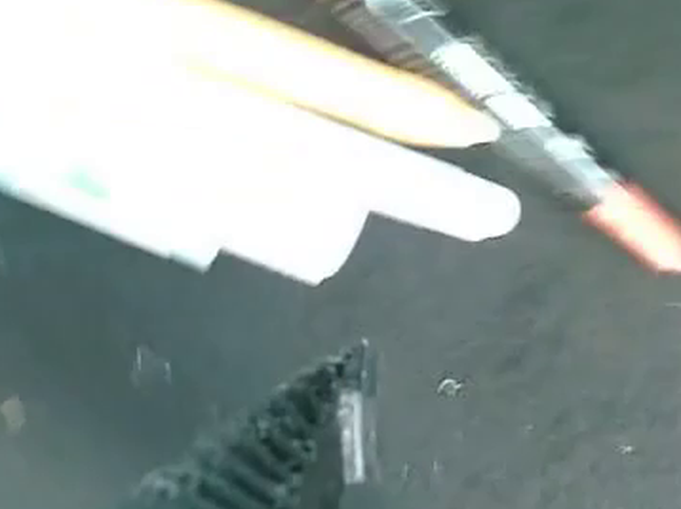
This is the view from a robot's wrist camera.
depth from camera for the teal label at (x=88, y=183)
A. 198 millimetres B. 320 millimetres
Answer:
A
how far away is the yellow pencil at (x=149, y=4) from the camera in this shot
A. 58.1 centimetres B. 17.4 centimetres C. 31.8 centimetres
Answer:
B
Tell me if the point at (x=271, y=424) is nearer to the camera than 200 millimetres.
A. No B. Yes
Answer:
B
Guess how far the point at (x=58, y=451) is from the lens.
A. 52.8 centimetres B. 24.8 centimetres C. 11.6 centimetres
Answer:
B
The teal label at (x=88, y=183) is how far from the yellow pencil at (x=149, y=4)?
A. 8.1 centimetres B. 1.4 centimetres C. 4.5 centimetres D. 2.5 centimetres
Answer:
C
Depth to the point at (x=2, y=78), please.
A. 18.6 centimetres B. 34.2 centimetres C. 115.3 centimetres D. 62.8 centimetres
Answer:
A
